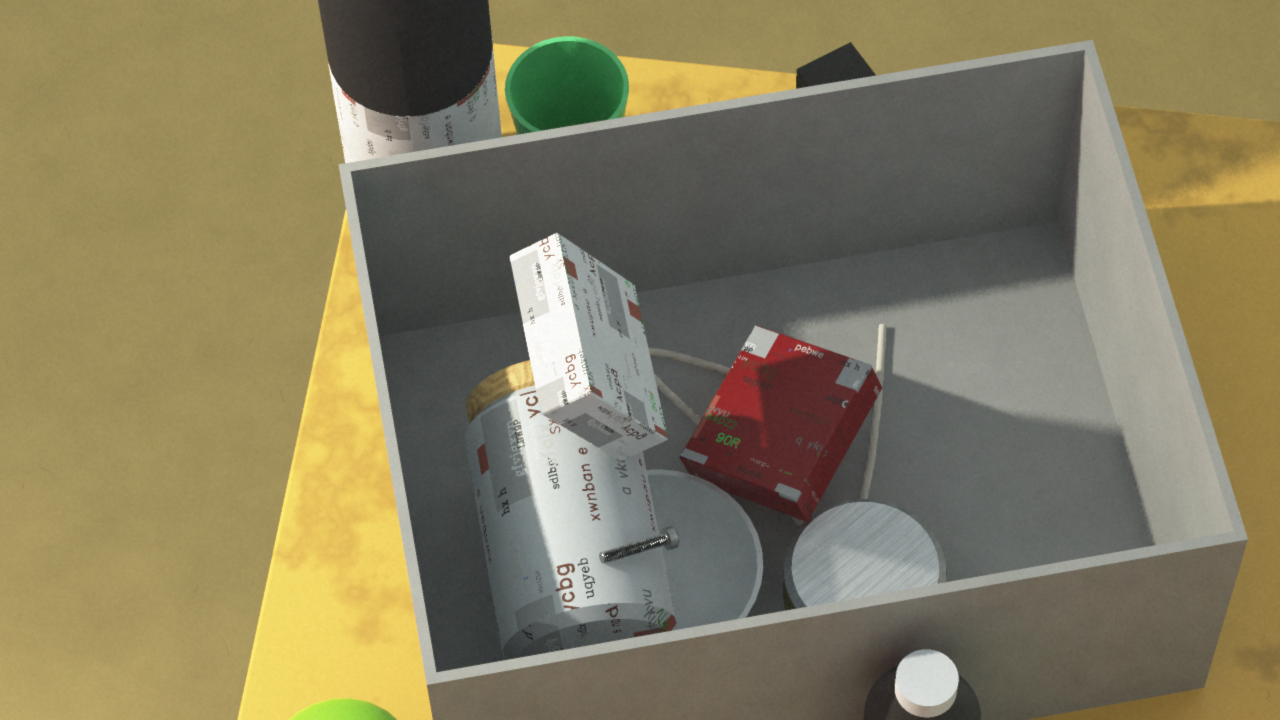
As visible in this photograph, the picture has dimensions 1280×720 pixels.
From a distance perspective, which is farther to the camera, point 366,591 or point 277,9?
point 277,9

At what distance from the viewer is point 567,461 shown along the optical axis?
171.1 cm

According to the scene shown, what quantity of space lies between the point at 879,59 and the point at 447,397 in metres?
0.97

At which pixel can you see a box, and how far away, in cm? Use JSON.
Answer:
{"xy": [781, 422], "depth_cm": 179.5}

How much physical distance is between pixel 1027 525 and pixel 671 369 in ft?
0.71

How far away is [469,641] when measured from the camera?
1.80 metres

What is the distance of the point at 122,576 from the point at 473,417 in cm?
84.1

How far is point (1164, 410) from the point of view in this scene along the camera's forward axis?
1.74 metres

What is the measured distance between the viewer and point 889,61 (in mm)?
2755

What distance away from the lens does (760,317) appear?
6.224 ft

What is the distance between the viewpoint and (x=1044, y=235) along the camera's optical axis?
192.1cm

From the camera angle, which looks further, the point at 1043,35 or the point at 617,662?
the point at 1043,35

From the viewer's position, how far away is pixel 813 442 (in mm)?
1783

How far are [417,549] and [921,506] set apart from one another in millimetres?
273

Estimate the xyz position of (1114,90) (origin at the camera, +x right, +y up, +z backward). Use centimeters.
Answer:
(38.2, 21.7, -273.6)

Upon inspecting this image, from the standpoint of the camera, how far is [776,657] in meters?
1.65

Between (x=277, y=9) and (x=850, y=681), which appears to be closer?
(x=850, y=681)

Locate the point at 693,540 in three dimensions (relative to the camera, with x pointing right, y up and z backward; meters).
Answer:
(0.029, -0.097, -1.821)
